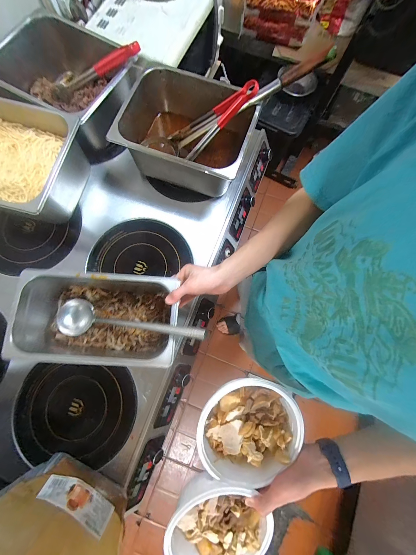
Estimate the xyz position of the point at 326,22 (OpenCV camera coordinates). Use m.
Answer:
(0.707, -1.518, 1.329)

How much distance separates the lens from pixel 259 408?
37.3 centimetres

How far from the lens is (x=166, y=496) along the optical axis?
1.248 meters

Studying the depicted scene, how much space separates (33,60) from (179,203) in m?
0.665

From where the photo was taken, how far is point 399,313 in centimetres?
20.9

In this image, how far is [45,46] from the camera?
0.679 m

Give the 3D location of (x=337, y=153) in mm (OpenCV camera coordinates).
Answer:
(179, -172, 309)

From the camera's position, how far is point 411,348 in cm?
19.9

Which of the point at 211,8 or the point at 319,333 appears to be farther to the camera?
the point at 211,8

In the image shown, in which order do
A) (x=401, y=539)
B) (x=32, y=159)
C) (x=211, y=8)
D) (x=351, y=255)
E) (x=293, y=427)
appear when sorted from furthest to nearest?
1. (x=401, y=539)
2. (x=211, y=8)
3. (x=32, y=159)
4. (x=293, y=427)
5. (x=351, y=255)

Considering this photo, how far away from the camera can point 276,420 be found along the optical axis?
1.247 ft

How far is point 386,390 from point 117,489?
58.1cm

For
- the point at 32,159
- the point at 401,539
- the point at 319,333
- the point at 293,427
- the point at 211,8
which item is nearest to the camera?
the point at 319,333

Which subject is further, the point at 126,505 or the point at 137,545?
the point at 137,545

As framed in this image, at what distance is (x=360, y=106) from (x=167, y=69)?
5.379ft

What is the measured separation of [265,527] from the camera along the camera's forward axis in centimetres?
38.1

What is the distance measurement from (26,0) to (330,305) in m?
1.213

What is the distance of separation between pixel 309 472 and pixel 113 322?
43.2 centimetres

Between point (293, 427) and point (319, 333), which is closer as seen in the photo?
point (319, 333)

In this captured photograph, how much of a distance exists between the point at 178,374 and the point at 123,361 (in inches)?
8.13

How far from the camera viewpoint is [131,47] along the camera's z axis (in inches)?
21.81

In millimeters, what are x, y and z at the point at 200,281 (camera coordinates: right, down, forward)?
(-14, 7, 413)

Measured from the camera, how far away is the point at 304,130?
1.295m
